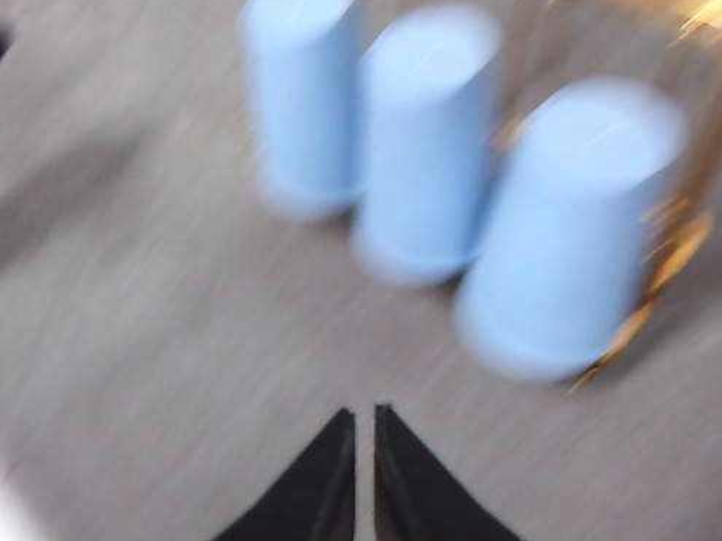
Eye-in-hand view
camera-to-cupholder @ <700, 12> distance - 248 millimeters.
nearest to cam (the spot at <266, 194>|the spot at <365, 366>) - The spot at <365, 366>.
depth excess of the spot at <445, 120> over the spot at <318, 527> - 212 millimeters.
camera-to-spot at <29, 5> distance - 663 millimeters.
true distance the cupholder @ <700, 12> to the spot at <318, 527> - 249 millimeters.
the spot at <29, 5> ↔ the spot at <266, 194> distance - 391 millimeters.
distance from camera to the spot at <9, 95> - 581 millimeters.
